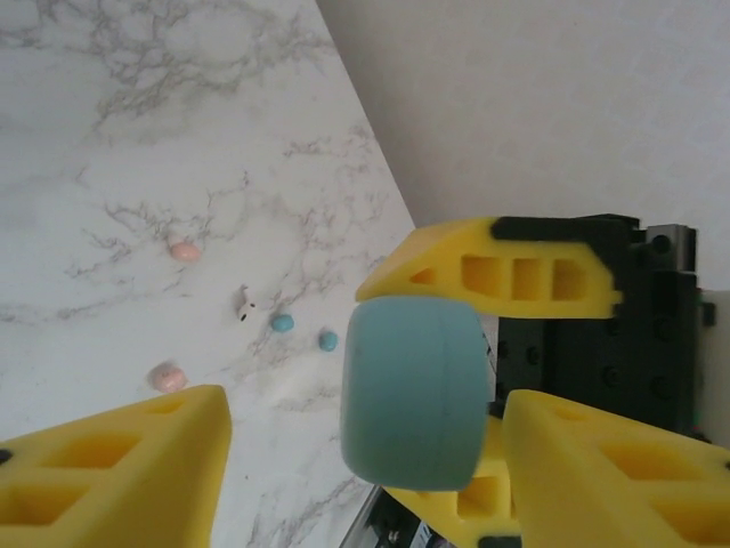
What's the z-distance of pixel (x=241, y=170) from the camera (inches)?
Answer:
17.4
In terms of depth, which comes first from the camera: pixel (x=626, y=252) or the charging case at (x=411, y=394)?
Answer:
charging case at (x=411, y=394)
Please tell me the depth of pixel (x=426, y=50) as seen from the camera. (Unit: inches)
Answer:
25.1
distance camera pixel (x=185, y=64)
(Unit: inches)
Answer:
16.4
